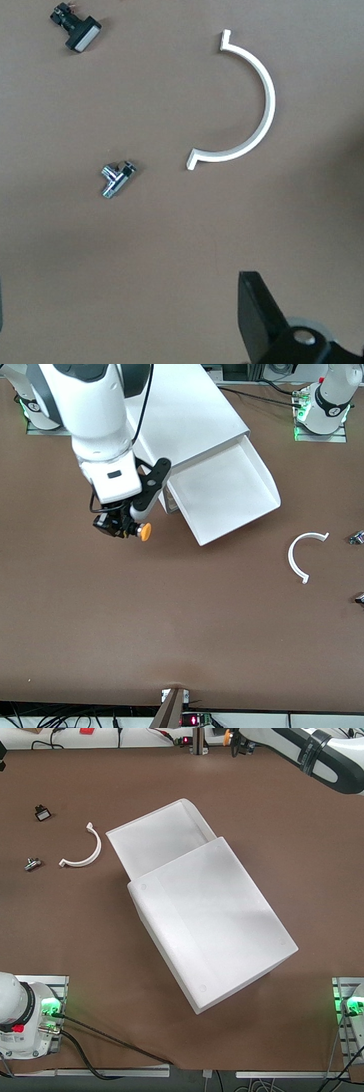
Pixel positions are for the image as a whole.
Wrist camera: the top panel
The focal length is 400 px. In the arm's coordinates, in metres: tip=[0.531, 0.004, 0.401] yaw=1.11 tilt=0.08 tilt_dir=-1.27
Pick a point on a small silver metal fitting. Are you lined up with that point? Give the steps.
Small silver metal fitting: pixel (117, 179)
Going straight down, the gripper lands at: (157, 132)
Offset right in the image: about -0.057 m
Offset up in the image: about -0.064 m
Image right, in the arm's axes = (cos(yaw), sin(yaw)) = (cos(1.11), sin(1.11)) = (0.445, 0.896)
Image up, in the arm's axes = (-sin(yaw), cos(yaw)) = (-0.896, 0.445)
Move = offset right * image right + offset up * image up = -0.057 * (0.445, 0.896) + (-0.064) * (-0.896, 0.445) = (0.032, -0.080) m
New position = tip + move = (0.531, 0.004) + (0.032, -0.080) = (0.563, -0.076) m
Length of the move = sqrt(0.032^2 + (-0.080)^2) = 0.086 m
Lined up (within 0.02 m)? 0.086 >= 0.02, so no
